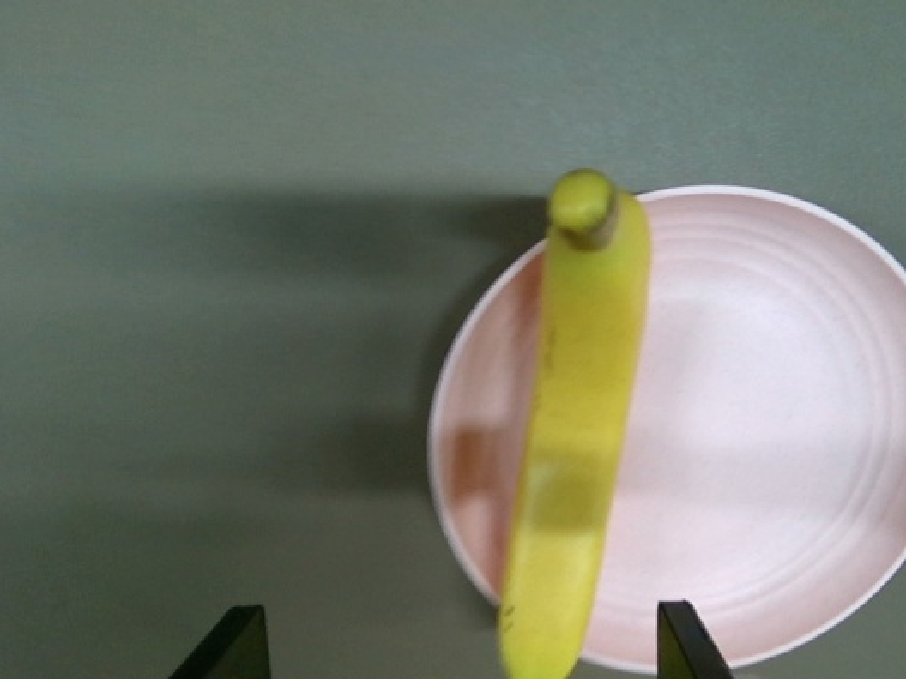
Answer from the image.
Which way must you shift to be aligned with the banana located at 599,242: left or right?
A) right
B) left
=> A
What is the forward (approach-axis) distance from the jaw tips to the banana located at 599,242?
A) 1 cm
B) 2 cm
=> B
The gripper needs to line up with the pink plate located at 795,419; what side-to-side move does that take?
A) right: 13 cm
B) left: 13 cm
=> A
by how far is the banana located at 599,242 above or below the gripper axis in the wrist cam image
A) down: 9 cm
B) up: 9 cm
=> B
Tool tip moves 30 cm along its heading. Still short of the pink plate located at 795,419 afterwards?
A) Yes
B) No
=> B
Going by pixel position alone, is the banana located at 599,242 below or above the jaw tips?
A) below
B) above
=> B
